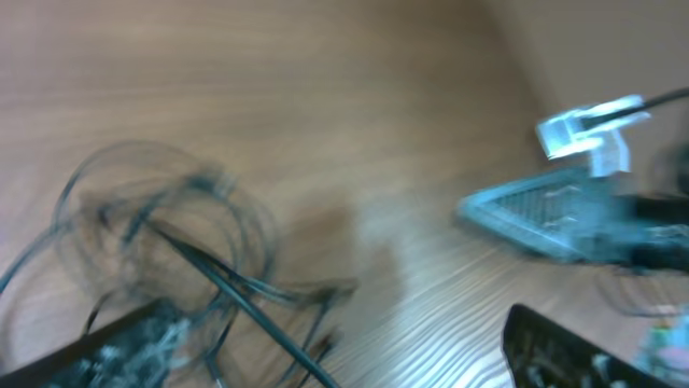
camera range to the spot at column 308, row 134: 0.38 m
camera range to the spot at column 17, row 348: 0.21 m
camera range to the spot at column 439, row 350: 0.38 m
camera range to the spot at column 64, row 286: 0.23 m
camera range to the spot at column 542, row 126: 0.69 m
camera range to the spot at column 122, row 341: 0.07 m
